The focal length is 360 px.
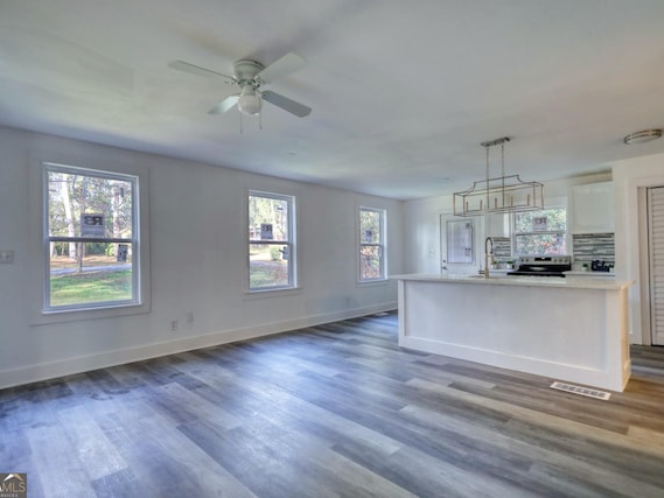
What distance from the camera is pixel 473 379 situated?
3.41 m

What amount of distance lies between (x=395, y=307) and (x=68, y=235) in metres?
5.76

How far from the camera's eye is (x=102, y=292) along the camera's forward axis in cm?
393

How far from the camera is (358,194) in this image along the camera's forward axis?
6936 mm

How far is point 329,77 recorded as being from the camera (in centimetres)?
244

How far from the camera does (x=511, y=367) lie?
3688mm

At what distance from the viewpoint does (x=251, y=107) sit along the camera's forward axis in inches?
85.9

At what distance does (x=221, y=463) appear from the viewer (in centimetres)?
209

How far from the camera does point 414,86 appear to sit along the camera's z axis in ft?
8.57

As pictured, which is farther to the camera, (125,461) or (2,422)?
(2,422)

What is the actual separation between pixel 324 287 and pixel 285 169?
2223 millimetres

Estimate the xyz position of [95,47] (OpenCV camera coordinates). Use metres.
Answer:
(-1.37, -1.17, 2.06)

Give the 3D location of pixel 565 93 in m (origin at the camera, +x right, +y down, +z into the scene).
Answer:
(1.75, -1.17, 2.74)

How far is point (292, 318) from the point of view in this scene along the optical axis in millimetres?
5693

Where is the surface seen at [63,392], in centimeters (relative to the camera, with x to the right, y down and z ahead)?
(-238, 127, 315)

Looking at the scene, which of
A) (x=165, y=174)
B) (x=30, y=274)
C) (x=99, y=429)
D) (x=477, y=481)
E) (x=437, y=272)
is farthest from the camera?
(x=437, y=272)

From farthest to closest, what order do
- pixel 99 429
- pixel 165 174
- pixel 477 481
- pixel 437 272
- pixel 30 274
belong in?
pixel 437 272 → pixel 165 174 → pixel 30 274 → pixel 99 429 → pixel 477 481

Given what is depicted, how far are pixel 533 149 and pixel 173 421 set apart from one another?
4.49 metres

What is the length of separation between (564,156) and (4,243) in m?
6.13

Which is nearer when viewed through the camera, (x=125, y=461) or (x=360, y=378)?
(x=125, y=461)

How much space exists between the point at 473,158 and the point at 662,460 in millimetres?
3371

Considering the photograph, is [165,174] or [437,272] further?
[437,272]

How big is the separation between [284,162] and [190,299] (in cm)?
211
